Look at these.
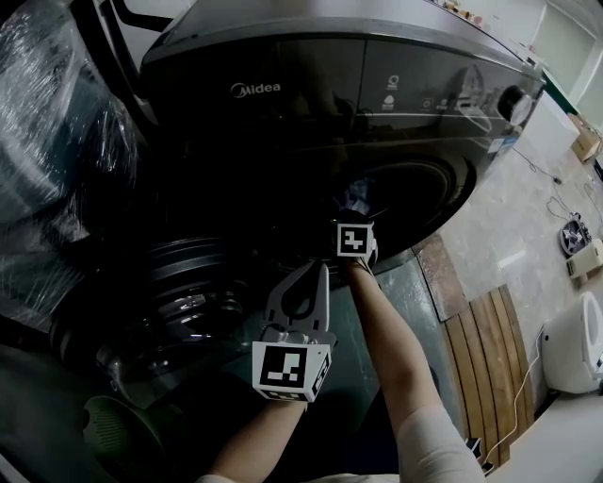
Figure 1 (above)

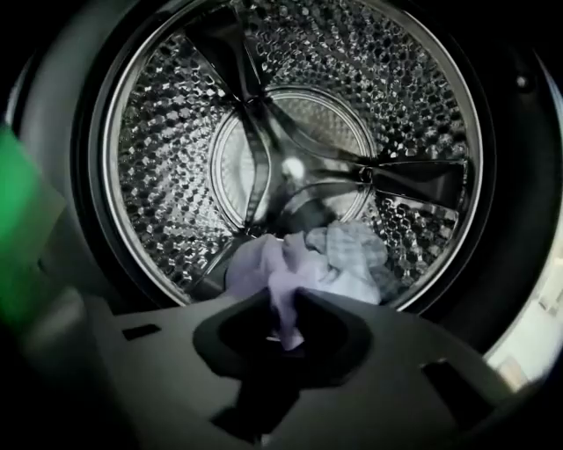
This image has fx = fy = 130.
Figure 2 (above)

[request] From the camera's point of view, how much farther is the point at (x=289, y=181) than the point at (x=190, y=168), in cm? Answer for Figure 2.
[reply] Looks like 13.1cm.
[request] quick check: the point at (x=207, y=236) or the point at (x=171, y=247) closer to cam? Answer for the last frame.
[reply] The point at (x=171, y=247) is closer to the camera.
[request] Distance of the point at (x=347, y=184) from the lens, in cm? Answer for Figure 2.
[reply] 41.5cm, roughly.
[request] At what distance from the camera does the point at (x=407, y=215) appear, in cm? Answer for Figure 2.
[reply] Roughly 23.1cm from the viewpoint.
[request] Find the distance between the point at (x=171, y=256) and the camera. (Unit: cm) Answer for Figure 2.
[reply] Depth: 20.1cm.
